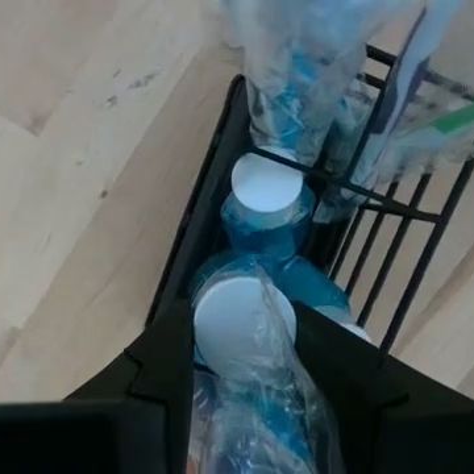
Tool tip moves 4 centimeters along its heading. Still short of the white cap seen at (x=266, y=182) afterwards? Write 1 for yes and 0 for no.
0
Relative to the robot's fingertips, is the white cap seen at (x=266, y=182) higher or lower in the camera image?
higher
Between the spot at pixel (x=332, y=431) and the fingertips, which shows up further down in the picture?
the spot at pixel (x=332, y=431)
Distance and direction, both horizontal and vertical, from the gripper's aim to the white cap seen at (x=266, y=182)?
right: 0.8 centimeters; up: 3.0 centimeters
